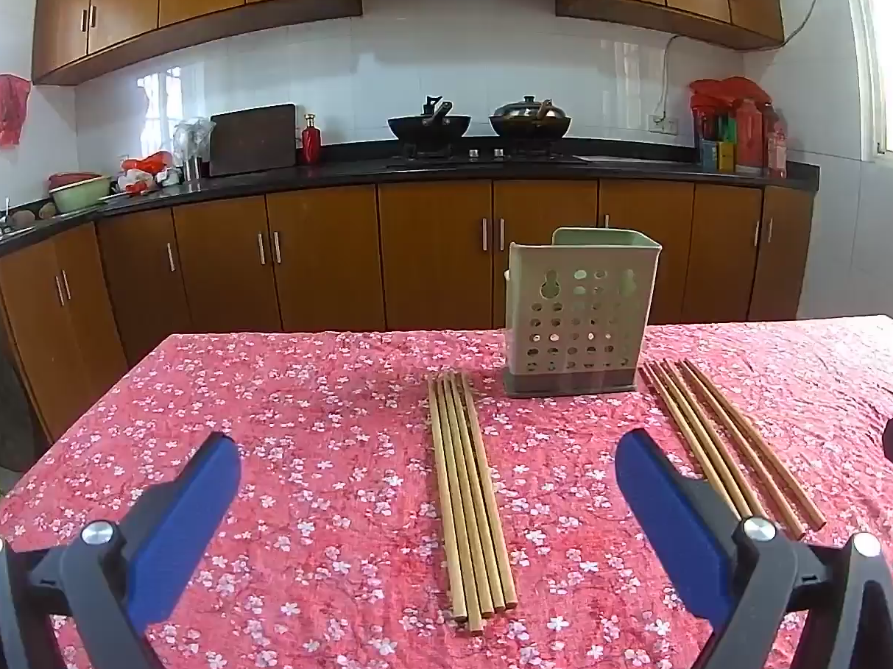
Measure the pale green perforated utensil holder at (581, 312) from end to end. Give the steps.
Physical span ≈ 15.5 cm
Opposite edges: (581, 394), (584, 227)
Span in pixels = √((584 − 581)² + (394 − 227)²) = 167 px
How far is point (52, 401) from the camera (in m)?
1.123
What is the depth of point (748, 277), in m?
1.571
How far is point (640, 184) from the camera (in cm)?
143.9
